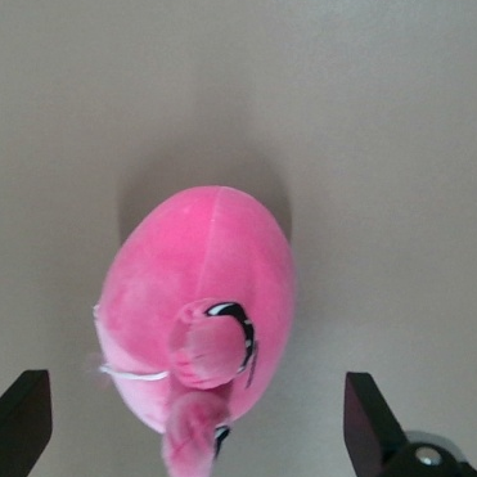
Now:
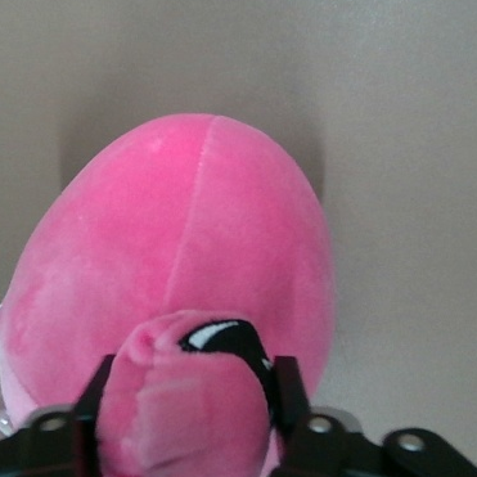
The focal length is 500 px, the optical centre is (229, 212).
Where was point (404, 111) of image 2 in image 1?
[340, 175]
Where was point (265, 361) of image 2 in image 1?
[246, 321]
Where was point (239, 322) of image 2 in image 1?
[235, 303]
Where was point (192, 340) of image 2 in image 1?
[210, 311]
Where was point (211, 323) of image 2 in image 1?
[220, 303]
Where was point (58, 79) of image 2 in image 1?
[117, 160]
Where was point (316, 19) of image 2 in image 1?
[281, 120]
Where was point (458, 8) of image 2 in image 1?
[368, 111]
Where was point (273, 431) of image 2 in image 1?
[253, 352]
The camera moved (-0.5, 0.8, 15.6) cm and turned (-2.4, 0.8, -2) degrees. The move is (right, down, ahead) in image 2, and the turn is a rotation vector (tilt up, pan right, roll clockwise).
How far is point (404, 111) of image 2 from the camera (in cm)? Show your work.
Match in image 1: (340, 175)
Lens distortion: small
With the camera's turn undone = (340, 175) rotated by (2.4, -0.8, 2) degrees = (335, 158)
Shift in x = 335 - 404 = -69 px
Pixels from centre = 335 - 229 = 106 px
Depth = (focal length * move right - pixels from centre * move ahead) / shift = (500 * (-0.5) - 106 * 15.6) / (-69) = (-250 - 1653.6) / (-69) = -1903.6 / (-69) = 27.6 cm
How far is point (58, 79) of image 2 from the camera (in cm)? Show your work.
Match in image 1: (117, 160)
Lens distortion: small
With the camera's turn undone = (117, 160) rotated by (2.4, -0.8, 2) degrees = (111, 134)
Shift in y = 134 - 79 = 55 px
Pixels from centre = 134 - 212 = -78 px
Depth = (focal length * move down - pixels from centre * move ahead) / shift = (500 * 0.8 - (-78) * 15.6) / 55 = (400 - (-1216.8)) / 55 = 1616.8 / 55 = 29.4 cm
